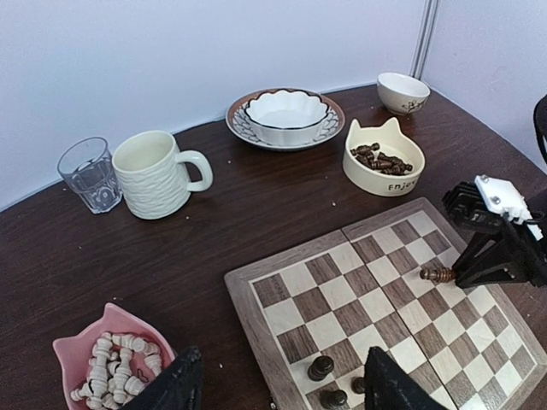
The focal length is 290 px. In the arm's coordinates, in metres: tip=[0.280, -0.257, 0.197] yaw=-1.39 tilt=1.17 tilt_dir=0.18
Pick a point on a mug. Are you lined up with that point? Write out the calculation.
Mug: at (150, 171)
Going straight down, the gripper lands at: (282, 402)
Error right in the image ~ -0.160 m
Error up in the image ~ 0.226 m
Image right, in the arm's axes = (cos(yaw), sin(yaw)) = (cos(-1.39), sin(-1.39)) = (0.180, -0.984)
Image up, in the arm's axes = (-sin(yaw), cos(yaw)) = (0.984, 0.180)
Move = error right * image right + error up * image up = -0.160 * (0.180, -0.984) + 0.226 * (0.984, 0.180) = (0.194, 0.198) m
New position = tip + move = (0.280, -0.257) + (0.194, 0.198) = (0.474, -0.059) m
Length of the move = sqrt(0.194**2 + 0.198**2) = 0.277 m
Lined up (within 0.02 m)? 0.277 >= 0.02, so no
